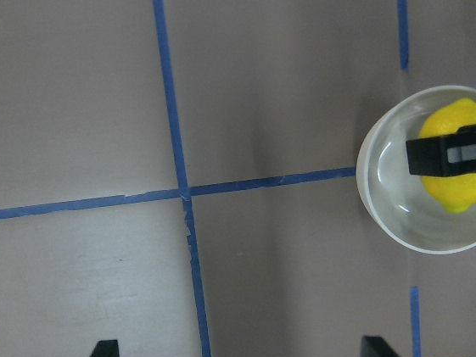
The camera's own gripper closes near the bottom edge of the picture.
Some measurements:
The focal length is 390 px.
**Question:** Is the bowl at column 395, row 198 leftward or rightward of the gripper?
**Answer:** right

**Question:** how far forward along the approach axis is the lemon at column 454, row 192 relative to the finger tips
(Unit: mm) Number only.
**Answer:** 199

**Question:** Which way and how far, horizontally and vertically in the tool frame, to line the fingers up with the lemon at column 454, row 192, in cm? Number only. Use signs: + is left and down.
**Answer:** (-20.7, -4.6)

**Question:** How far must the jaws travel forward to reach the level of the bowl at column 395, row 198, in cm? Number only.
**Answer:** 26.8

